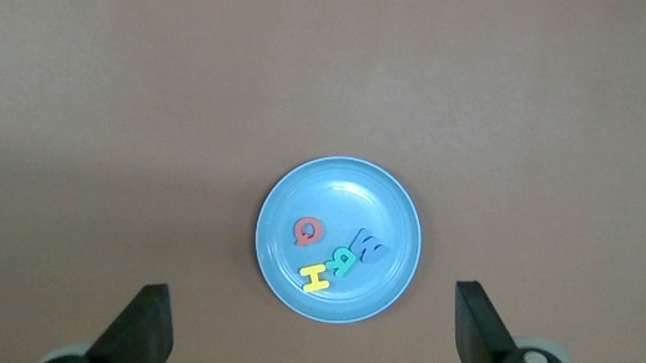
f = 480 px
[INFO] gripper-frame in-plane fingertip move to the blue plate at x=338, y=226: 0.6 cm right and 12.8 cm down
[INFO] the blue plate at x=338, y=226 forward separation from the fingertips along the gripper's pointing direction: 41.6 cm
